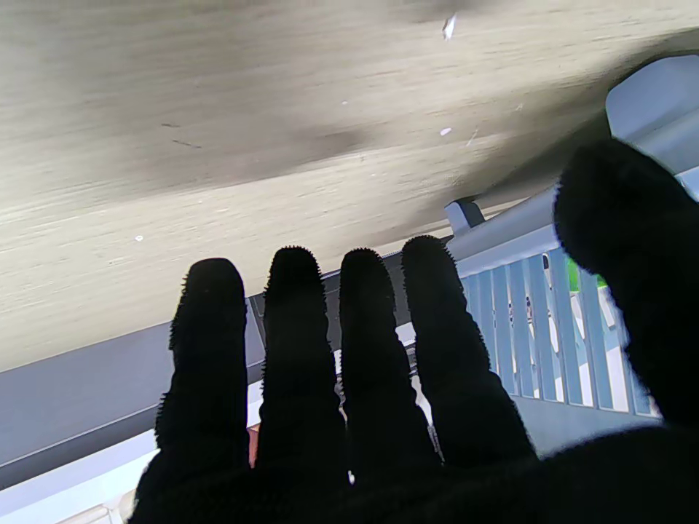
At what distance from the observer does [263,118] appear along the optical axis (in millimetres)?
131

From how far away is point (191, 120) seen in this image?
0.394ft

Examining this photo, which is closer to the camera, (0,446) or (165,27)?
(165,27)

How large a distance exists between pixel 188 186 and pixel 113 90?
0.064 metres

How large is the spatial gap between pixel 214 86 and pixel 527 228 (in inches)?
8.64

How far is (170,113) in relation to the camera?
11.4cm

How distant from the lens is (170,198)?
0.166m

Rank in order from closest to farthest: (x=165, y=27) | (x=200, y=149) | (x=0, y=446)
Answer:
(x=165, y=27)
(x=200, y=149)
(x=0, y=446)

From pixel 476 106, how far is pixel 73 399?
0.610 m

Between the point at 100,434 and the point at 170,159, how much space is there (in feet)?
1.815

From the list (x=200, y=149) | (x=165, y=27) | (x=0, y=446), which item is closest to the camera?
(x=165, y=27)

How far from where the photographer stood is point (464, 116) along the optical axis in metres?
0.182

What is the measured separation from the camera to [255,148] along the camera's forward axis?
14.9 cm

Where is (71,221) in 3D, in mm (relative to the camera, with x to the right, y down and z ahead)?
(-108, -16, 159)

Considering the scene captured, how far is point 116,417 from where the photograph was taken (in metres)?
0.550

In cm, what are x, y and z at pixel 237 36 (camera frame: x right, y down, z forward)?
(-2.6, -5.3, 9.4)

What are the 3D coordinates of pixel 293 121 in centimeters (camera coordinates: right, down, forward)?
(-1.9, -4.9, 13.9)

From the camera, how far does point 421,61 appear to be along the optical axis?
0.128m

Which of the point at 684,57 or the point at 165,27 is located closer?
the point at 165,27

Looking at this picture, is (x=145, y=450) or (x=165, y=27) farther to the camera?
(x=145, y=450)

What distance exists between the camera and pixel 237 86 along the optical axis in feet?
0.367

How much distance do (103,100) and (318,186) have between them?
0.116m

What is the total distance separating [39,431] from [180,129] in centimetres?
58.9
